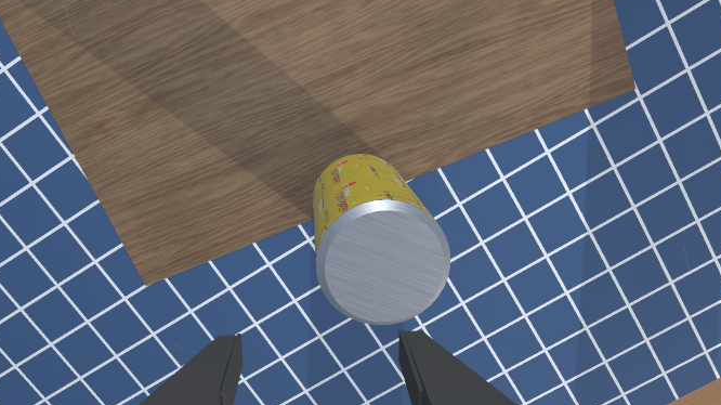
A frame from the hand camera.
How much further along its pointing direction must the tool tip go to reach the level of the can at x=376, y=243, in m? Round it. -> around 0.10 m
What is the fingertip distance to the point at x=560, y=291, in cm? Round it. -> around 31 cm
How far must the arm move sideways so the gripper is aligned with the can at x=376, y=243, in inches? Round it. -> 1 in right
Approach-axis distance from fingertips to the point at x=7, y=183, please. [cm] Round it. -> around 22 cm
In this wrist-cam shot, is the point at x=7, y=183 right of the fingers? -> no
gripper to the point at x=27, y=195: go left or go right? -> left
